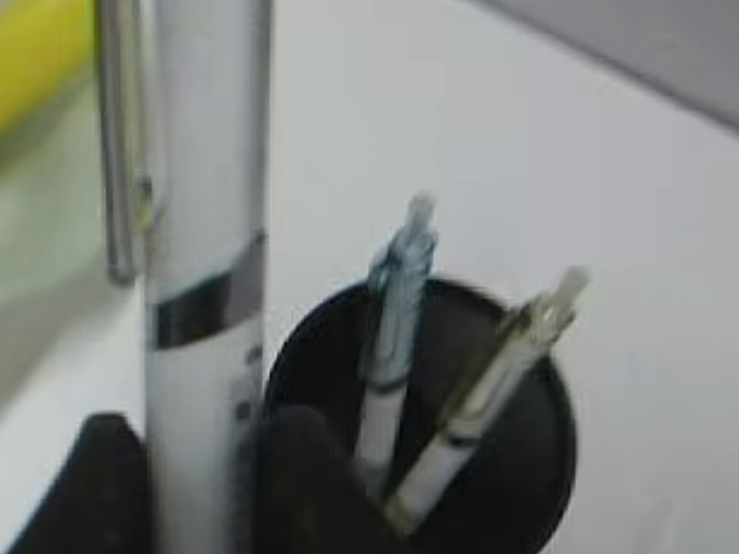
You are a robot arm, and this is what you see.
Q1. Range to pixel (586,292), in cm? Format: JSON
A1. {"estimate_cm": 42.6}

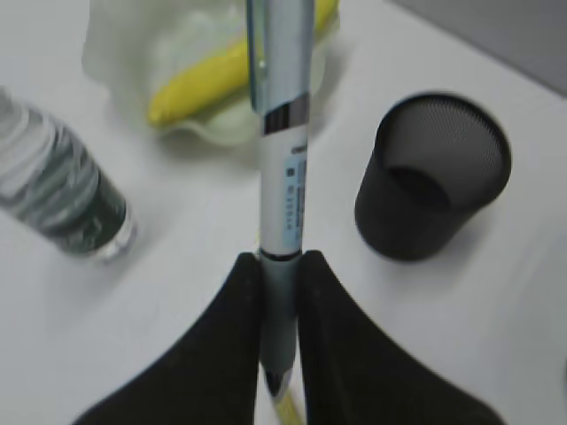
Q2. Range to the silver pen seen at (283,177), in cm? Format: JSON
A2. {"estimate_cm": 9.5}

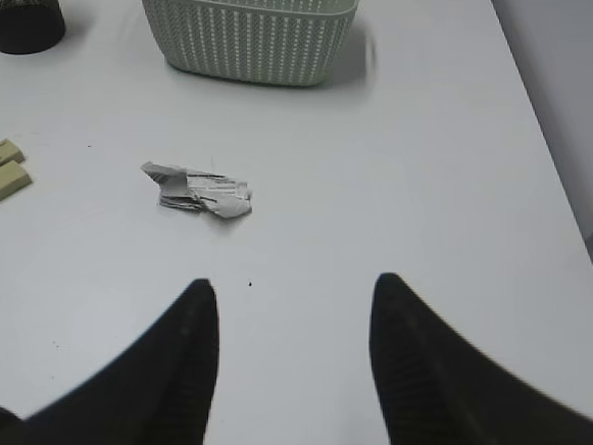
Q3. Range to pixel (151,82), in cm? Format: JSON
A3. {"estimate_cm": 49.0}

